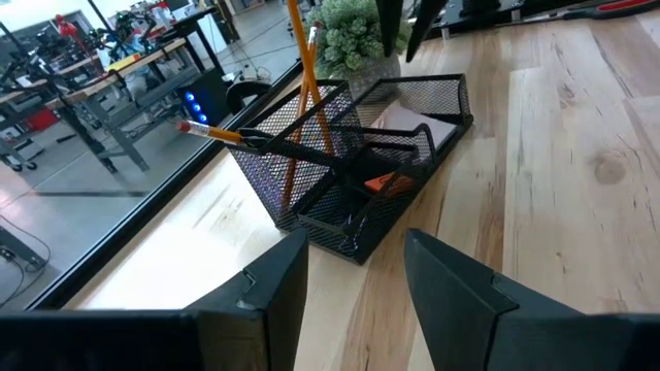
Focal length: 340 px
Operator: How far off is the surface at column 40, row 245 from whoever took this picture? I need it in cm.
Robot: approx. 256.1 centimetres
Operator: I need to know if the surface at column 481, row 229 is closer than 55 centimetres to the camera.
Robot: yes
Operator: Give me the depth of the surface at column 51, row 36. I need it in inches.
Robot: approx. 120.0 inches
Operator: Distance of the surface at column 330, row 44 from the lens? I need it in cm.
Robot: approx. 41.9 centimetres
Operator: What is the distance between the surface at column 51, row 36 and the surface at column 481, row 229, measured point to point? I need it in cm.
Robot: approx. 414.8 centimetres
